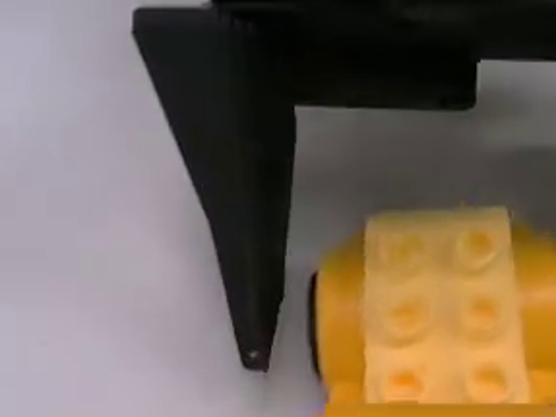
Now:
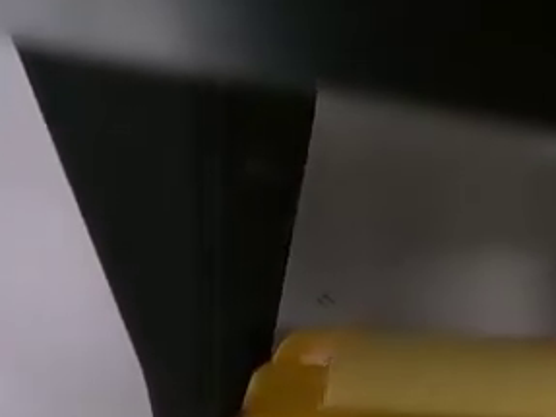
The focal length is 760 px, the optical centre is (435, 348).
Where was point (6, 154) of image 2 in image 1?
[163, 239]
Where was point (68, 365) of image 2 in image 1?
[217, 351]
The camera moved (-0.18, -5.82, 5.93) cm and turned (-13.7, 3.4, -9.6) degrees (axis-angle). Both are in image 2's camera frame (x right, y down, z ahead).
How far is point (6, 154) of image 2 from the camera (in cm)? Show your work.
Same point in image 1: (163, 239)
Lens distortion: small
Corrected for the turn = (163, 239) rotated by (13.7, -3.4, 9.6) degrees = (129, -15)
Parallax in y = -15 - 154 = -169 px
Pixels from centre = -15 - 348 = -363 px
Depth = (focal length * move down - pixels from centre * move ahead) / parallax = (760 * (-5.82) - (-363) * 5.93) / (-169) = (-4423.2 - (-2152.59)) / (-169) = -2270.61 / (-169) = 13.4 cm
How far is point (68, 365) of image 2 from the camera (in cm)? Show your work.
Same point in image 1: (217, 351)
Lens distortion: small
Corrected for the turn = (217, 351) rotated by (13.7, -3.4, 9.6) degrees = (177, 122)
Parallax in y = 122 - 365 = -243 px
Pixels from centre = 122 - 348 = -226 px
Depth = (focal length * move down - pixels from centre * move ahead) / parallax = (760 * (-5.82) - (-226) * 5.93) / (-243) = (-4423.2 - (-1340.18)) / (-243) = -3083.02 / (-243) = 12.7 cm
